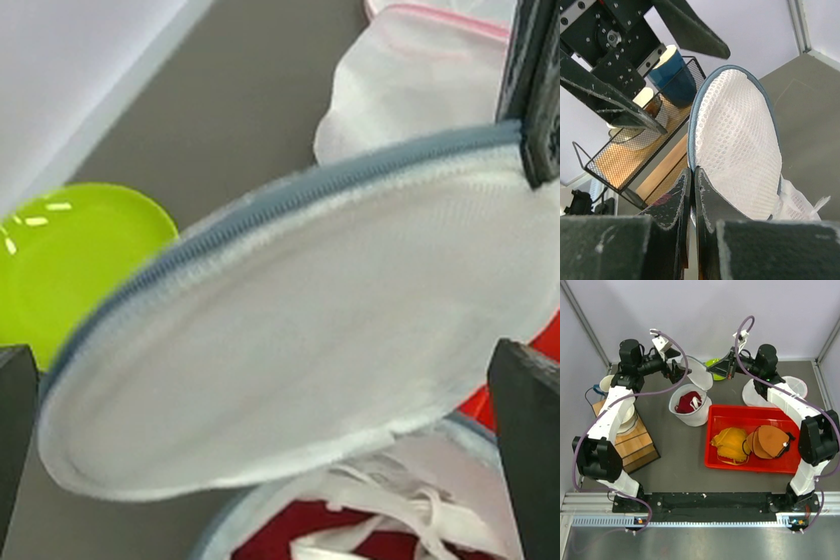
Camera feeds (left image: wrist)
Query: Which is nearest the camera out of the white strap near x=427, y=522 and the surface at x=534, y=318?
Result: the surface at x=534, y=318
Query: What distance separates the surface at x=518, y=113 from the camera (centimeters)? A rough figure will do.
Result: 18 cm
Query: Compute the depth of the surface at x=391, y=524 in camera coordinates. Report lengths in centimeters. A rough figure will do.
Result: 37 cm
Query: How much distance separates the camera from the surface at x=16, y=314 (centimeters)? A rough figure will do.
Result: 53 cm
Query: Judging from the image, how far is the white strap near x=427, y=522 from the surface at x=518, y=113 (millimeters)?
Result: 226 mm
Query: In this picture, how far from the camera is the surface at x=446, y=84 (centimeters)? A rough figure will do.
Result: 50 cm
